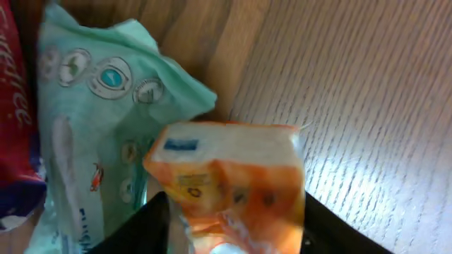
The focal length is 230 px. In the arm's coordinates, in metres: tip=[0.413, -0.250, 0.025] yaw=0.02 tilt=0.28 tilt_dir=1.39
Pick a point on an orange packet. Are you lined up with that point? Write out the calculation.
Orange packet: pixel (233, 177)
Spot straight below the gripper: (223, 210)
Error right in the image ≈ 0.001 m
Error up in the image ≈ 0.022 m
Image right, in the arm's axes = (cos(yaw), sin(yaw)) = (cos(0.02), sin(0.02)) = (1.000, 0.020)
Image up, in the arm's axes = (-sin(yaw), cos(yaw)) = (-0.020, 1.000)
Move = error right · image right + error up · image up = 0.001 · (1.000, 0.020) + 0.022 · (-0.020, 1.000) = (0.001, 0.022) m
Goal = tip + move = (0.413, -0.250) + (0.001, 0.022) = (0.414, -0.228) m
Distance to move = √(0.001² + 0.022²) = 0.022 m
Lined up (within 0.02 m)? 0.022 ≥ 0.02, so no
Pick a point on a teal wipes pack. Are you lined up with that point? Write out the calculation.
Teal wipes pack: pixel (106, 106)
Spot straight below the gripper: (223, 210)
Error right in the image ≈ -0.044 m
Error up in the image ≈ 0.044 m
Image right, in the arm's axes = (cos(yaw), sin(yaw)) = (cos(0.02), sin(0.02)) = (1.000, 0.020)
Image up, in the arm's axes = (-sin(yaw), cos(yaw)) = (-0.020, 1.000)
Move = error right · image right + error up · image up = -0.044 · (1.000, 0.020) + 0.044 · (-0.020, 1.000) = (-0.045, 0.043) m
Goal = tip + move = (0.413, -0.250) + (-0.045, 0.043) = (0.368, -0.207) m
Distance to move = √((-0.045)² + 0.043²) = 0.062 m
Lined up (within 0.02 m)? 0.062 ≥ 0.02, so no
